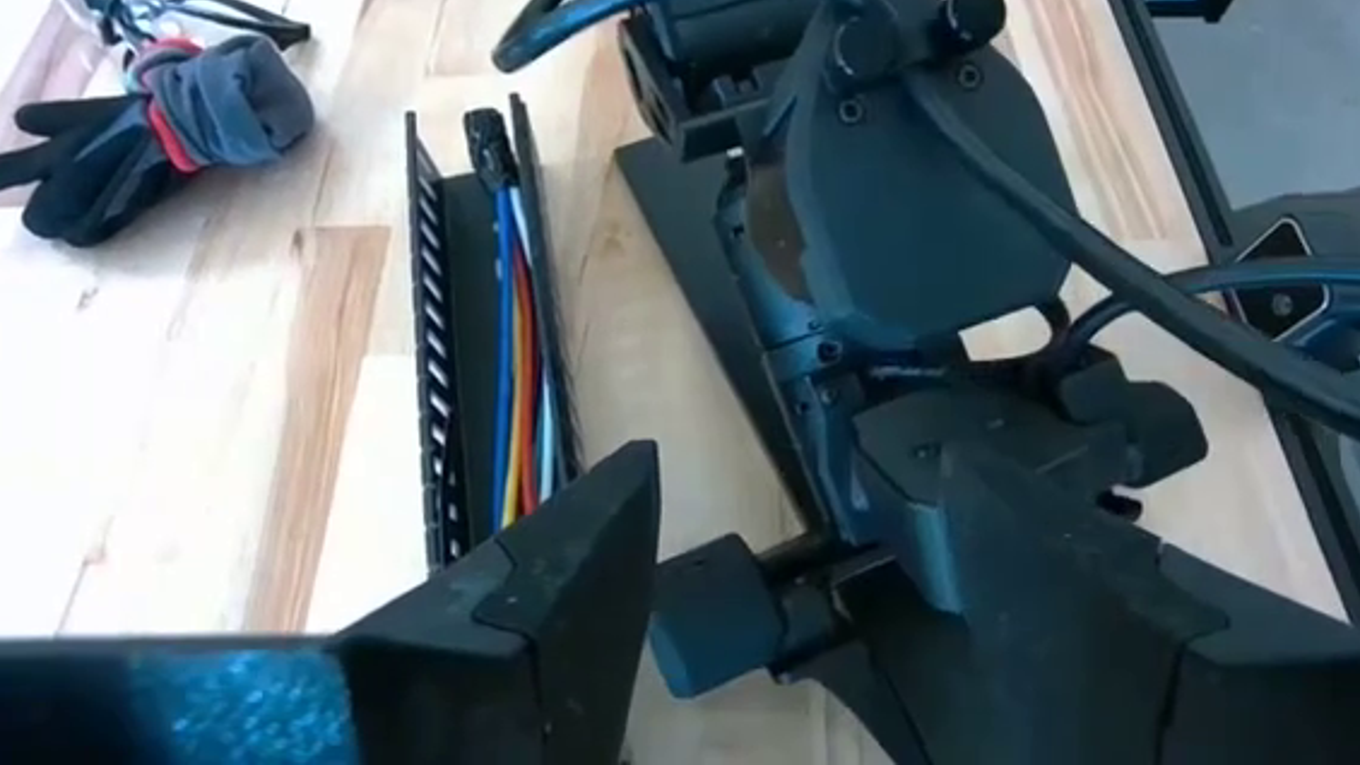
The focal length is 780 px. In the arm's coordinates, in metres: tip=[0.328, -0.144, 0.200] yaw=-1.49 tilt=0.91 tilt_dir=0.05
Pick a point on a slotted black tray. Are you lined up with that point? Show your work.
Slotted black tray: pixel (448, 333)
Going straight down, the gripper lands at: (744, 689)
Gap right in the image ≈ -0.127 m
Gap up in the image ≈ 0.142 m
Image right, in the arm's axes = (cos(yaw), sin(yaw)) = (cos(-1.49), sin(-1.49)) = (0.081, -0.997)
Image up, in the arm's axes = (-sin(yaw), cos(yaw)) = (0.997, 0.081)
Move = gap right × image right + gap up × image up = -0.127 × (0.081, -0.997) + 0.142 × (0.997, 0.081) = (0.131, 0.138) m
Goal = tip + move = (0.328, -0.144) + (0.131, 0.138) = (0.459, -0.006) m
Distance to move = √(0.131² + 0.138²) = 0.190 m
Lined up (within 0.02 m)? 0.190 ≥ 0.02, so no
